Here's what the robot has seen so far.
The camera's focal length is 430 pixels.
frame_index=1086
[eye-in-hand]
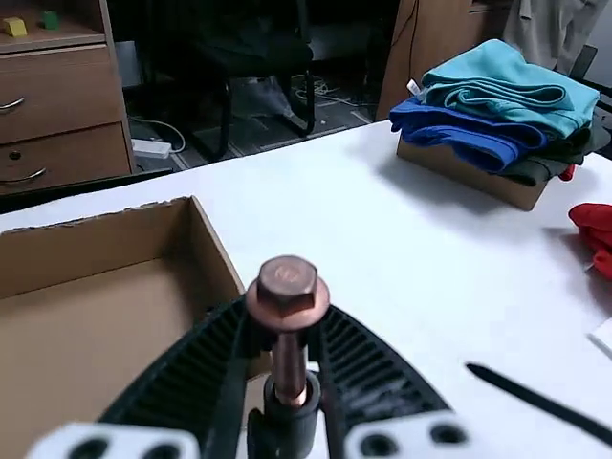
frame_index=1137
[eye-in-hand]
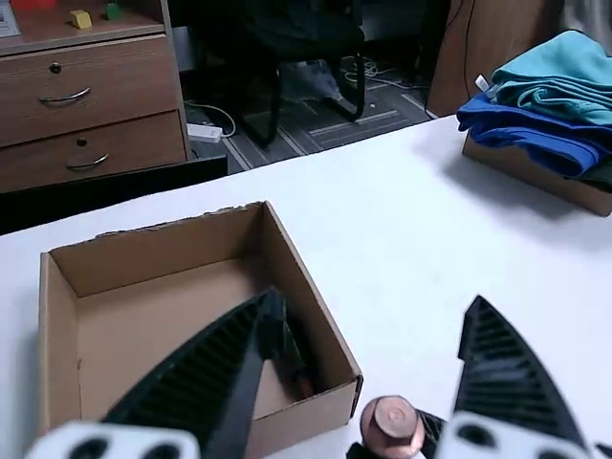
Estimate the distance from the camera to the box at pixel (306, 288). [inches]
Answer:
10.0 inches.
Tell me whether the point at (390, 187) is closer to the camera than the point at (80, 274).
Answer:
No.
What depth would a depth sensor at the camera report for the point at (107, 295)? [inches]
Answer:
11.5 inches.
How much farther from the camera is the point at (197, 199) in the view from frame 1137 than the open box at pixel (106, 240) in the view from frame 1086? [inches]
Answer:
3.2 inches.
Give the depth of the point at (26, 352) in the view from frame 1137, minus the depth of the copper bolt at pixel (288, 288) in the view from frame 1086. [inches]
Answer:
6.0 inches.
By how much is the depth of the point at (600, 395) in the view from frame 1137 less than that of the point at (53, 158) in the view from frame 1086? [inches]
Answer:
24.0 inches.
